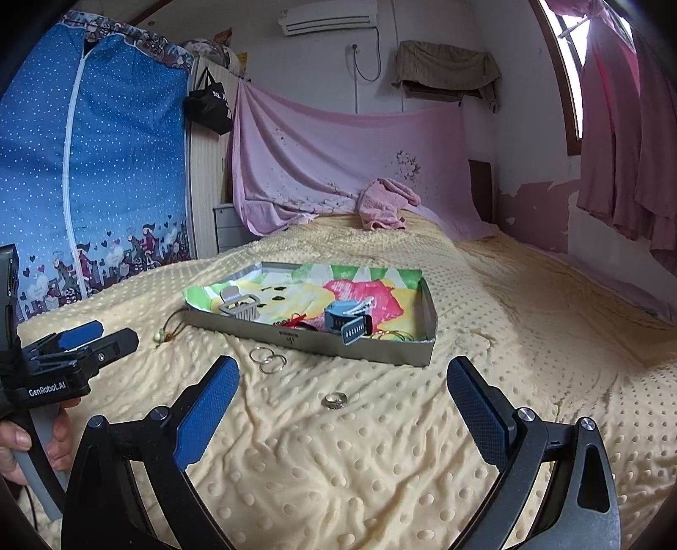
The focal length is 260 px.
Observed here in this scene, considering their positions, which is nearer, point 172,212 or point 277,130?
point 172,212

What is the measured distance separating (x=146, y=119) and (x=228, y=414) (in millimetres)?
1287

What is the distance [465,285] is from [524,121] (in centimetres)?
137.5

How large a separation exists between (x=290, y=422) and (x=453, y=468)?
14.0cm

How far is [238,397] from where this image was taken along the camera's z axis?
222 mm

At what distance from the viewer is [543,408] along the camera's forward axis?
0.623ft

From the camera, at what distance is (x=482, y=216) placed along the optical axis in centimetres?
159.9

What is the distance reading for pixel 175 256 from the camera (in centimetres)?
111.0

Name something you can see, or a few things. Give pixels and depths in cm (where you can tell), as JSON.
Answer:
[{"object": "tray", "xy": [381, 353], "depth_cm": 27.3}, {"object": "ring", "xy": [334, 400]}]

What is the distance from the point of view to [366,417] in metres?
0.198

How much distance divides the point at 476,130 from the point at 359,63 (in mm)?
1027

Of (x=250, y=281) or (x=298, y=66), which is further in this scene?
(x=298, y=66)

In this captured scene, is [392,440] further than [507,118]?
No

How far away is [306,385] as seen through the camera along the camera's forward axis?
0.237 metres

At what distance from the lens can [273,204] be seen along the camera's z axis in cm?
144.5

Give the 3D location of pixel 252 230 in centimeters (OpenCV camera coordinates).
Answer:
(-51.0, -31.9, 143.2)

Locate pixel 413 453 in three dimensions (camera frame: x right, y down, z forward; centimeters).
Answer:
(5.7, 13.1, 16.6)

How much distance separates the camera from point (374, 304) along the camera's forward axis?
434mm
